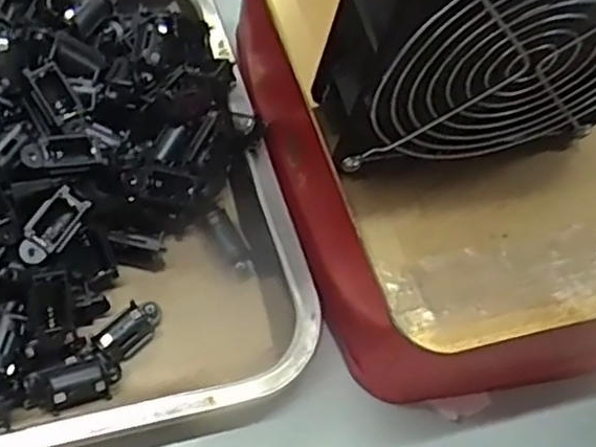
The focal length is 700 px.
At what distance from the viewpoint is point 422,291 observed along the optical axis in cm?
28.2

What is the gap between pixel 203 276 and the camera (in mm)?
337

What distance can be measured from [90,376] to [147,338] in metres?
0.036

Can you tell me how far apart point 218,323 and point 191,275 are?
0.028m

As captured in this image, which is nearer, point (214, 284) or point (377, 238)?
point (377, 238)

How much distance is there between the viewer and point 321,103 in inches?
12.20

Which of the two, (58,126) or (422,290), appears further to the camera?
(58,126)

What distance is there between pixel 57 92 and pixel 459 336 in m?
0.205

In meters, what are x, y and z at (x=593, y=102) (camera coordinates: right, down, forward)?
(0.114, -0.047, 0.299)

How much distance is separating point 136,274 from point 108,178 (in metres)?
0.049

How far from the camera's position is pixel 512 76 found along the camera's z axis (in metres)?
0.267

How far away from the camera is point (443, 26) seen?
242 mm

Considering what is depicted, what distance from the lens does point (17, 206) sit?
28.8cm

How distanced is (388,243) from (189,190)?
98 millimetres

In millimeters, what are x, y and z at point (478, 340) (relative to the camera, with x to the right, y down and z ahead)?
(67, 45, 275)

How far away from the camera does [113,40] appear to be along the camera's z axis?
0.359 metres

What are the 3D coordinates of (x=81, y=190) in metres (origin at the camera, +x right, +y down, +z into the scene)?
(-0.096, -0.015, 0.303)

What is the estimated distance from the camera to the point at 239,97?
0.369 m

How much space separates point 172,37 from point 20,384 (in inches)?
7.45

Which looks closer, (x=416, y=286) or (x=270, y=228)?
(x=416, y=286)

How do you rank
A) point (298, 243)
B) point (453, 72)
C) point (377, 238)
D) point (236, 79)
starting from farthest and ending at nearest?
point (236, 79), point (298, 243), point (377, 238), point (453, 72)

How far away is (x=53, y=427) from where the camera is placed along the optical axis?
0.895 feet

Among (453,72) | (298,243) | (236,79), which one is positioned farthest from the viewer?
(236,79)
